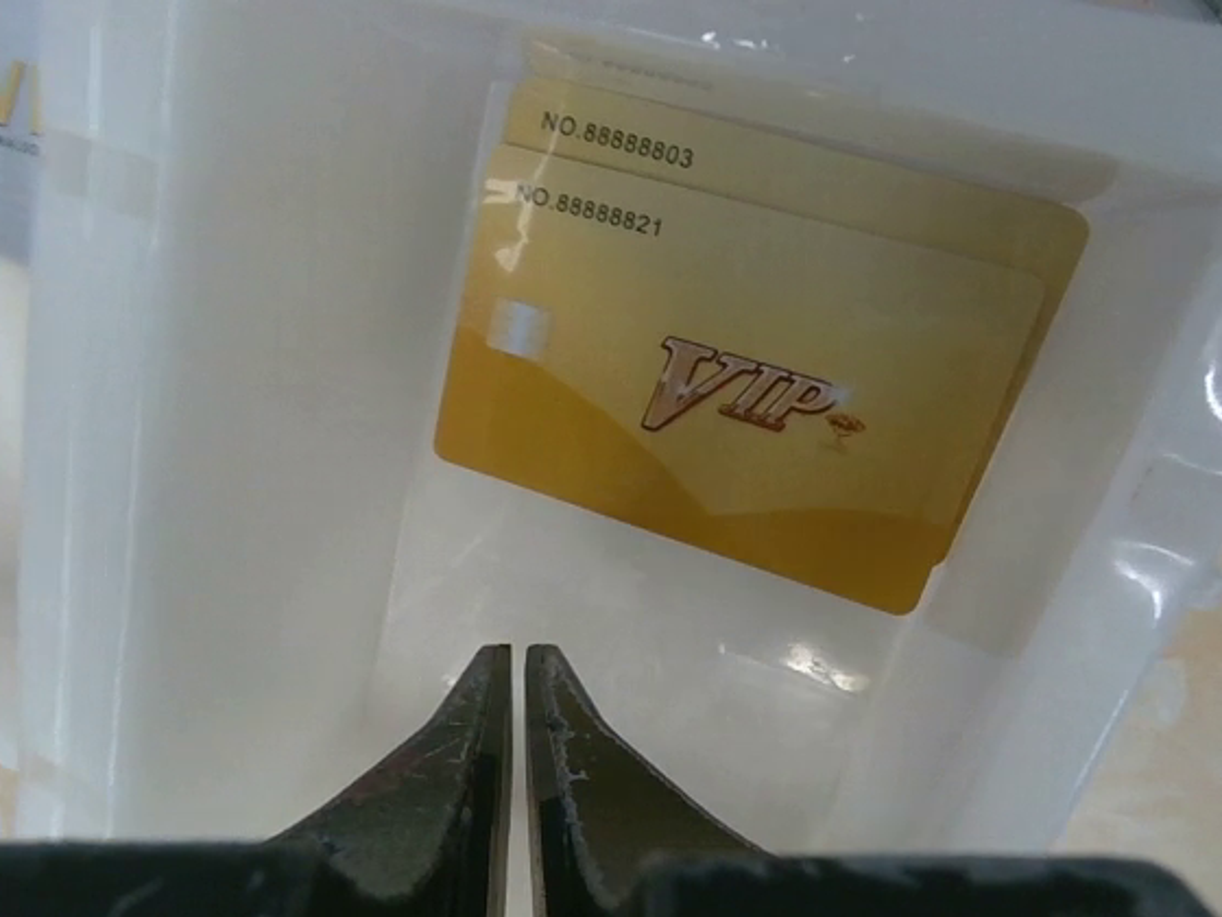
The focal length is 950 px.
How much jaw opening does the tan-gold credit card at pixel (732,370) require?
5.5 centimeters wide.

How long does the tan-gold credit card at pixel (732,370) measure from end to end?
It measures roughly 8.7 centimeters.

Let me know the depth of the tan-gold credit card at pixel (732,370).
14.9 centimeters.

